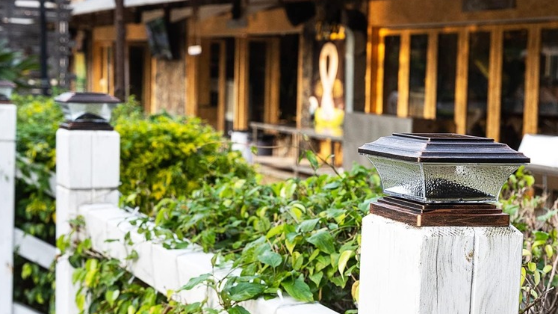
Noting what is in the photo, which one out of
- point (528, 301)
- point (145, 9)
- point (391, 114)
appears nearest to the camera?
point (528, 301)

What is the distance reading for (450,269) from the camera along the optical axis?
5.24 feet

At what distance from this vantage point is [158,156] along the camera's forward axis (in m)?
4.90

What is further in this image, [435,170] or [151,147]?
[151,147]

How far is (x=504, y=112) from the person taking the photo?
10.5m

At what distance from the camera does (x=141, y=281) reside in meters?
3.37

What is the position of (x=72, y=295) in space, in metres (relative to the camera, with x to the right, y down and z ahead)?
(-0.86, 0.57, 3.82)

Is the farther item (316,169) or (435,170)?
(316,169)

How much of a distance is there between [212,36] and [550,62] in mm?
8199

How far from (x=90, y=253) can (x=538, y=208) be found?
1.90 meters

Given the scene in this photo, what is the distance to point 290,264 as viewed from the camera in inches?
98.7

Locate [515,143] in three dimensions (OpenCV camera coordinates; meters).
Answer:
(2.67, -0.16, 10.45)

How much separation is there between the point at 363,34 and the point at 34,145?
7.74m

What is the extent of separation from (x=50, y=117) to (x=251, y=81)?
35.7 ft

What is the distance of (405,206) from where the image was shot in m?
1.66

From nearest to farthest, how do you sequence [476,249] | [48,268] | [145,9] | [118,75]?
[476,249]
[48,268]
[118,75]
[145,9]

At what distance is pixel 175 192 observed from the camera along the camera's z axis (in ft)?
15.9

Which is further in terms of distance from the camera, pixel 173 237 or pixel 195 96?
pixel 195 96

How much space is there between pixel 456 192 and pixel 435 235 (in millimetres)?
118

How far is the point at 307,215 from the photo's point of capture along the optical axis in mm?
2860

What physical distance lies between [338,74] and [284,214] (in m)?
9.65

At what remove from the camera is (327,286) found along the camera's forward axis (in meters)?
2.50

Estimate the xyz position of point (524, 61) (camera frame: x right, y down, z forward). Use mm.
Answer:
(2693, -1044, 10126)
